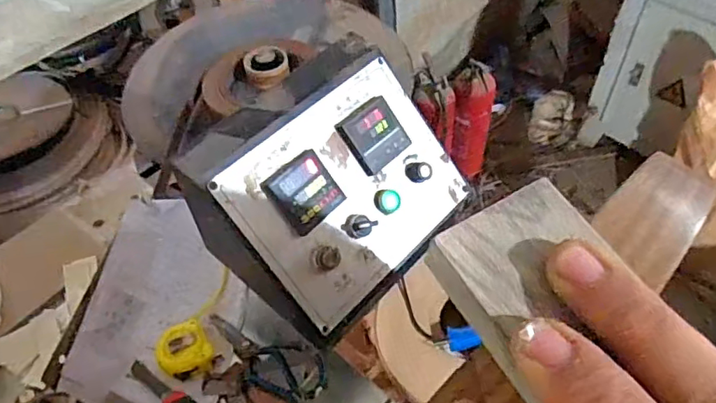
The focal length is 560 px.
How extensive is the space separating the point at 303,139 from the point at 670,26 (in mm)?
1339

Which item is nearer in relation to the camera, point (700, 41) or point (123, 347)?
point (123, 347)

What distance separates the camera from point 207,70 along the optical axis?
3.683 ft

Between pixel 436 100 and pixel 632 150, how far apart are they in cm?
71.0

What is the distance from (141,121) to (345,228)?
61.4 cm

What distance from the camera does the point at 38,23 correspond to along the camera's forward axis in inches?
36.64

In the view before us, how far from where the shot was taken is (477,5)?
1876mm

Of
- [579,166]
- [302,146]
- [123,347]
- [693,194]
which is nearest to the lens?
[693,194]

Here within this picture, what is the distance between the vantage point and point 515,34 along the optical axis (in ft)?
6.924

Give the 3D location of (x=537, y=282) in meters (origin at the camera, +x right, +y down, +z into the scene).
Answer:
(0.050, 0.023, 0.157)

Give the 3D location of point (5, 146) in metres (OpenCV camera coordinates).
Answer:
(-0.965, -0.152, 1.521)

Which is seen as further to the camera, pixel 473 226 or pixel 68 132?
pixel 68 132

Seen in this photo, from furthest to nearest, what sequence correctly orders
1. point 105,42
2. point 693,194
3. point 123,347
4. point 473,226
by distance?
1. point 105,42
2. point 123,347
3. point 693,194
4. point 473,226

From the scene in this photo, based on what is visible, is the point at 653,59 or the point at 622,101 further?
the point at 622,101

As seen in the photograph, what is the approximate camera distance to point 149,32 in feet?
5.859

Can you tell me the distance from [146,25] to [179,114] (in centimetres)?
90.3

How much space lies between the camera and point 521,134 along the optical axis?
6.964 ft

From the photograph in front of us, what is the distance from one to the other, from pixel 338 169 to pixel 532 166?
62.26 inches

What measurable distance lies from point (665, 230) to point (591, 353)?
8.6 cm

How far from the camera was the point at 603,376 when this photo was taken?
0.429 ft

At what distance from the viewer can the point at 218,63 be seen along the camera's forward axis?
1.133m

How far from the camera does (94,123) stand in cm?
165.9

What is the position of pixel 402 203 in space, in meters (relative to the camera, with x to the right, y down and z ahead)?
(0.054, 0.002, 0.680)
